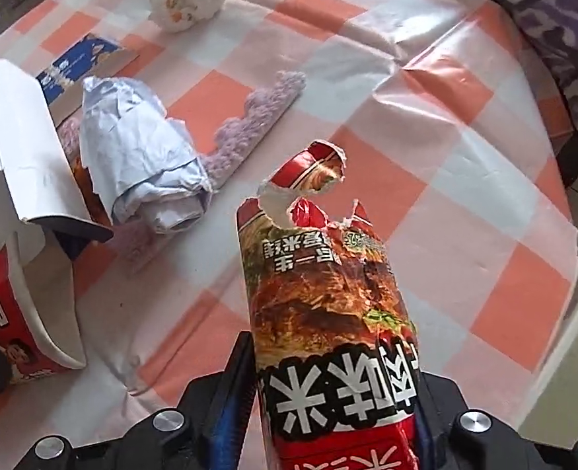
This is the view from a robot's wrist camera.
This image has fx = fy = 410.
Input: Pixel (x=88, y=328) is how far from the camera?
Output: 196 millimeters
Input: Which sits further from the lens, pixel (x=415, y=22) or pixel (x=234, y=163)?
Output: Pixel (x=415, y=22)
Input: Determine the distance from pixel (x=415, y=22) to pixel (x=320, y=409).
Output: 283 millimeters
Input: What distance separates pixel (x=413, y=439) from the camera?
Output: 76 millimeters
